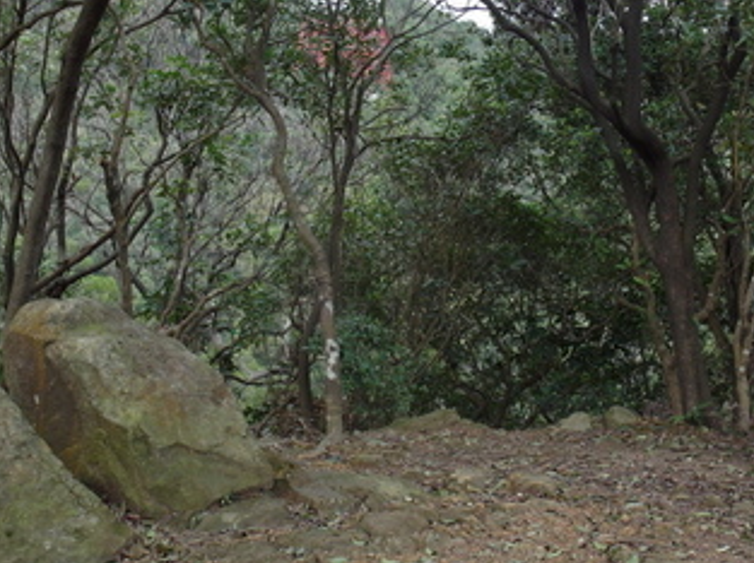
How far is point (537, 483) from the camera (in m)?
6.498
